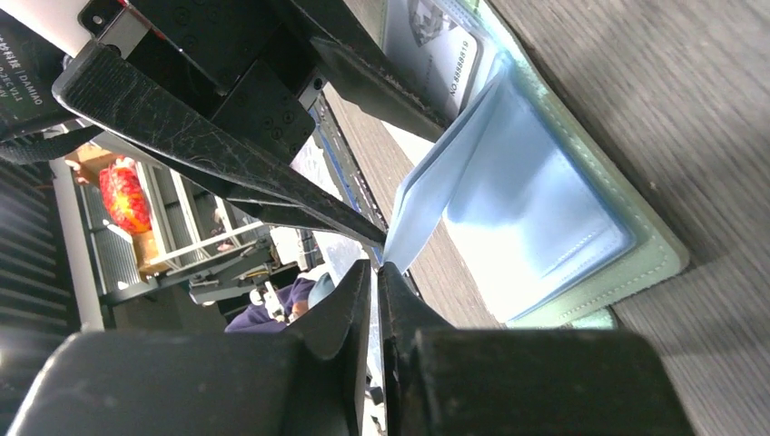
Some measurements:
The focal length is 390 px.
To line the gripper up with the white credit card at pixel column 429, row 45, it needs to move 0.023 metres to the right.
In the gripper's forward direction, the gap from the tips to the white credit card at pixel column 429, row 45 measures 0.071 metres.
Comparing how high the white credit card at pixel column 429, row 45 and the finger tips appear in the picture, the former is higher.
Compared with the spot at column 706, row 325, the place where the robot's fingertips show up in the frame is higher.
